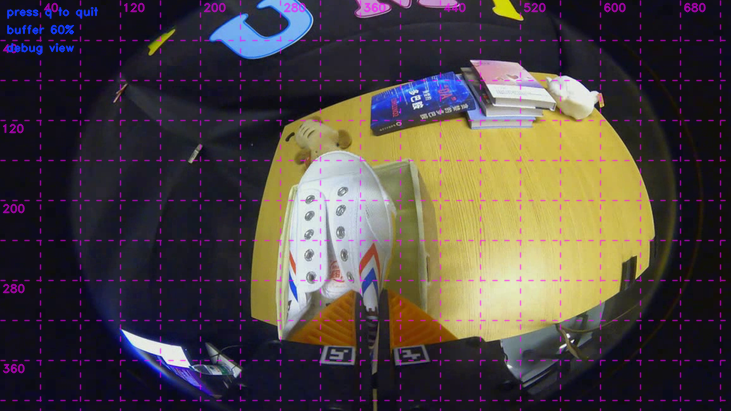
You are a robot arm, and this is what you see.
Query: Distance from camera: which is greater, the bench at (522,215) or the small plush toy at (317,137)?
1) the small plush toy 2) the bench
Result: 1
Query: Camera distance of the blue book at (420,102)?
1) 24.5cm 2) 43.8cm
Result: 2
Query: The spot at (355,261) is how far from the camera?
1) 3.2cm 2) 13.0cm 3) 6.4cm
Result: 2
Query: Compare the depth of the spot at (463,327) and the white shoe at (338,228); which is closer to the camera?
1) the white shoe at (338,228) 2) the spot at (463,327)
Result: 1
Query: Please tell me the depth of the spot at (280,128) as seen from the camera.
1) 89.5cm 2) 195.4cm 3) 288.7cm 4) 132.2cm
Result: 1
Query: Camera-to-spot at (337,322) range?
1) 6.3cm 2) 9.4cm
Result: 2
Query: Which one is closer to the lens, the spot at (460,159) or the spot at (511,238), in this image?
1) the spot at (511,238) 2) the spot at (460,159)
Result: 1
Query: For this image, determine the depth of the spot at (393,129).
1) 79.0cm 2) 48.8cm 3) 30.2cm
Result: 2
